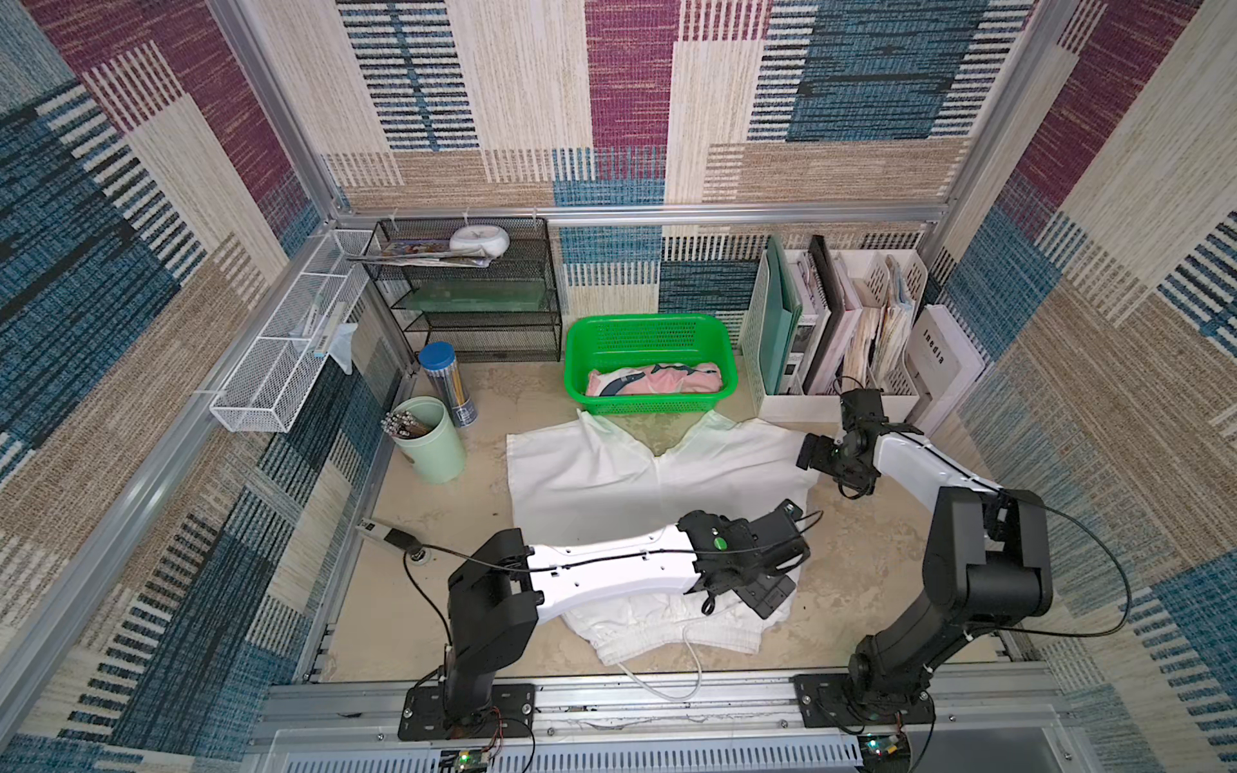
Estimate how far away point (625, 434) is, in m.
1.067
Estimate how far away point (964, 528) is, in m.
0.482
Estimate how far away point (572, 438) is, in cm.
107.2
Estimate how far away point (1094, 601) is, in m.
0.699
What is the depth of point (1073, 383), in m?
0.721
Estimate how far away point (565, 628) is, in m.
0.817
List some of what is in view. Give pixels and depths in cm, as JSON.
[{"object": "pink shark print shorts", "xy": [665, 377], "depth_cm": 106.8}, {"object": "green plastic basket", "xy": [661, 362], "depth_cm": 110.3}, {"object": "grey Inedia magazine", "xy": [942, 363], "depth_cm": 95.8}, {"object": "green folder", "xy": [780, 321], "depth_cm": 88.4}]
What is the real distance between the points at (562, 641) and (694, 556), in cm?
41.8
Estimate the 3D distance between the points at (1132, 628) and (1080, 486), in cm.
18.8
